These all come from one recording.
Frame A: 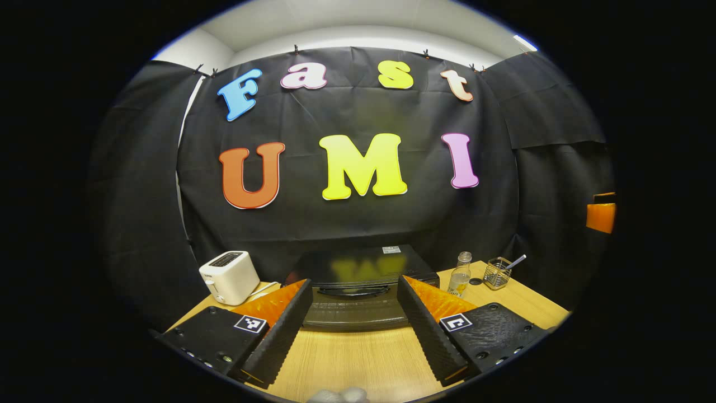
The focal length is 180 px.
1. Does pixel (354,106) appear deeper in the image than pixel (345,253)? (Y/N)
Y
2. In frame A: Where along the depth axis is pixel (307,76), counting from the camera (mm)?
625 millimetres
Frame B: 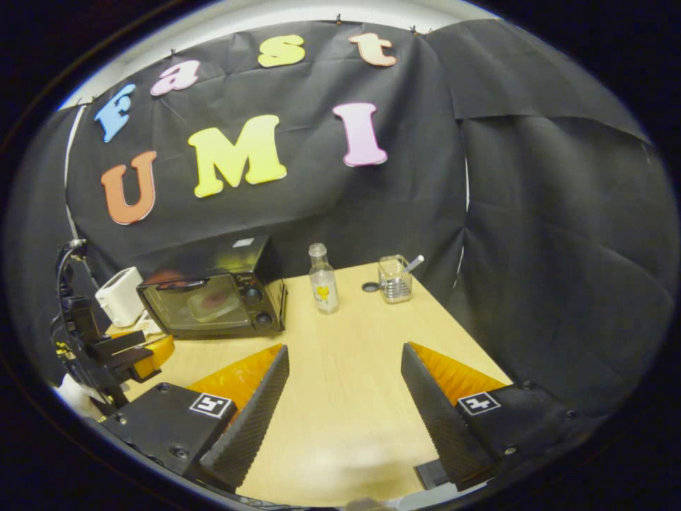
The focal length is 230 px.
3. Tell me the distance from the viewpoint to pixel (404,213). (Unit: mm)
868 millimetres
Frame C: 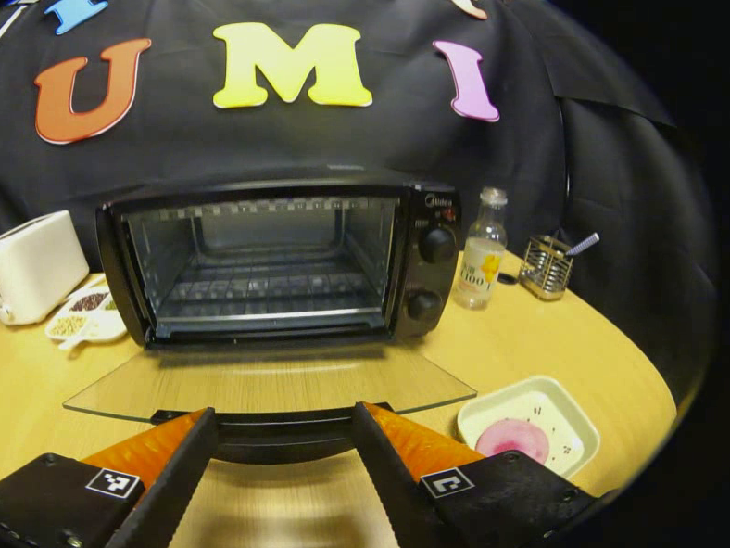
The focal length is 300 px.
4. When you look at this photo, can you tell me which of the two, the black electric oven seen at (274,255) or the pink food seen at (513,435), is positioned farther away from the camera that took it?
the black electric oven
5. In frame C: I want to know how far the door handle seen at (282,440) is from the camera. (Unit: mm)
130 millimetres
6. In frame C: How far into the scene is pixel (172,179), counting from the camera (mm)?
459 millimetres
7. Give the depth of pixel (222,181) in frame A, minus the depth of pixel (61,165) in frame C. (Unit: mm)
284 millimetres
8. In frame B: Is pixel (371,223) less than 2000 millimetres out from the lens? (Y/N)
Y
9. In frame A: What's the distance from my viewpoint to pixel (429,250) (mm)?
696 millimetres
